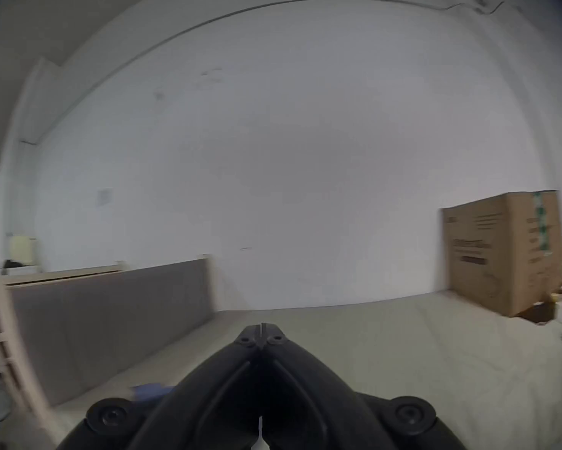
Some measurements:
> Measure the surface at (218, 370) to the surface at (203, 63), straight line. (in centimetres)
212.5 cm
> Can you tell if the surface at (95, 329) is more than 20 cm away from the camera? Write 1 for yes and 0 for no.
1
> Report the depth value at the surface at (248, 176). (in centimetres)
134.6 cm
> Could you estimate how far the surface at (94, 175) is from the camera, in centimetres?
158.3 cm
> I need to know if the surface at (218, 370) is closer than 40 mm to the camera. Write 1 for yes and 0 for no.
0
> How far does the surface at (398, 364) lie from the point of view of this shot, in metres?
0.499 m
